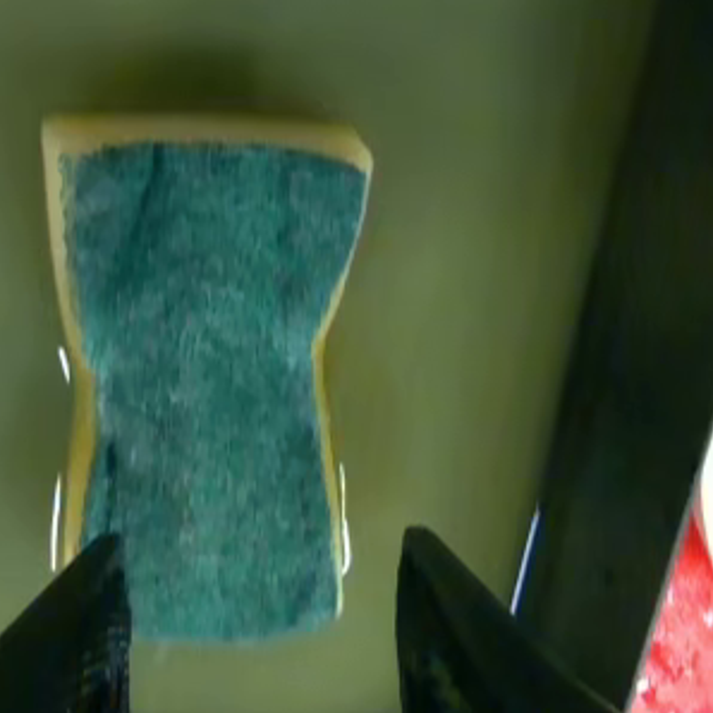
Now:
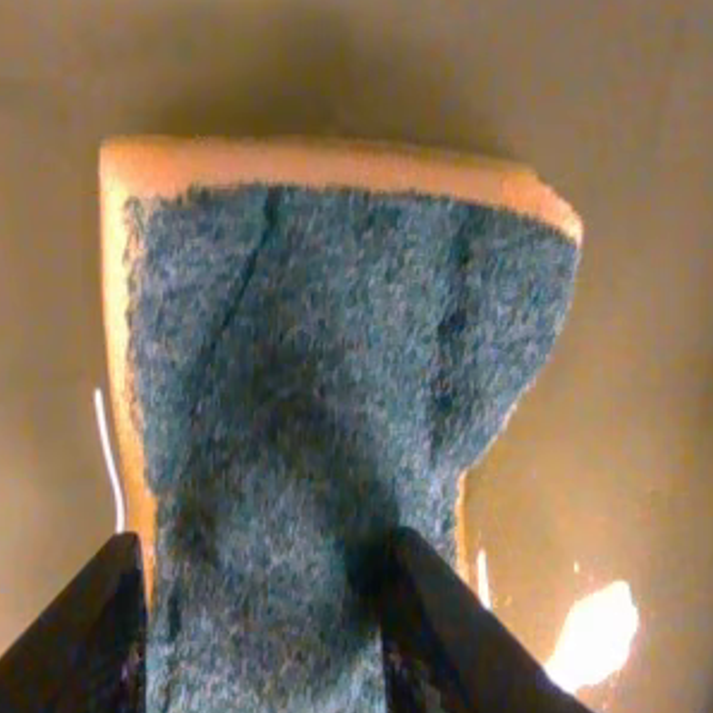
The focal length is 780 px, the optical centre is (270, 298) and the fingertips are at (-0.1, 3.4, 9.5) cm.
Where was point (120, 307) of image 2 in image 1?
[60, 231]
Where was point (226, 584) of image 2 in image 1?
[144, 427]
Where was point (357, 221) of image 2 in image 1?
[214, 164]
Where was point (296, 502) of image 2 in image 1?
[185, 358]
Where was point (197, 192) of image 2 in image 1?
[107, 149]
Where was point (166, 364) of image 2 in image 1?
[92, 267]
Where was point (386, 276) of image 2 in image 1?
[235, 201]
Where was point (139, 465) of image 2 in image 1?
[79, 344]
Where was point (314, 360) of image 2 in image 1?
[191, 260]
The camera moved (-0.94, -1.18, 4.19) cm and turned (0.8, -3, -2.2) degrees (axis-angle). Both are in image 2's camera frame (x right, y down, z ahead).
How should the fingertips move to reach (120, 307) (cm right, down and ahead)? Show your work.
In image 1: (60, 231)
Lens distortion: small
With the camera's turn undone = (60, 231) rotated by (-0.8, 3, 2.2) degrees = (106, 236)
Parallax in y = 236 − 307 = -71 px
Pixels from centre = 236 − 298 = -62 px
Depth = (focal length × move down − pixels from centre × move ahead) / parallax = (780 × (-1.18) − (-62) × 4.19) / (-71) = (-920.4 − (-259.78)) / (-71) = -660.62 / (-71) = 9.3 cm
Right of the camera = (x − centre x) × depth / focal length = (120 − 270) × 9.3 / 780 = -1.8 cm
Down from the camera = (y − centre y) × depth / focal length = (307 − 298) × 9.3 / 780 = 0.1 cm
Offset = (right, down, depth) − fingertips = (-1.8, 0.1, 9.3) − (-0.1, 3.4, 9.5) = (-1.7, -3.3, -0.2) cm
Between the fingers? no
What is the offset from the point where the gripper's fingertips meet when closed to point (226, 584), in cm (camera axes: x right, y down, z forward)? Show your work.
In image 1: (144, 427)
Lens distortion: small
With the camera's turn undone = (144, 427) rotated by (-0.8, 3, 2.2) degrees = (180, 433)
Parallax in y = 433 − 584 = -151 px
Pixels from centre = 433 − 298 = 135 px
Depth = (focal length × move down − pixels from centre × move ahead) / parallax = (780 × (-1.18) − 135 × 4.19) / (-151) = (-920.4 − 565.65) / (-151) = -1486.05 / (-151) = 9.8 cm
Right of the camera = (x − centre x) × depth / focal length = (226 − 270) × 9.8 / 780 = -0.6 cm
Down from the camera = (y − centre y) × depth / focal length = (584 − 298) × 9.8 / 780 = 3.6 cm
Offset = (right, down, depth) − fingertips = (-0.6, 3.6, 9.8) − (-0.1, 3.4, 9.5) = (-0.5, 0.2, 0.3) cm
Between the fingers? yes
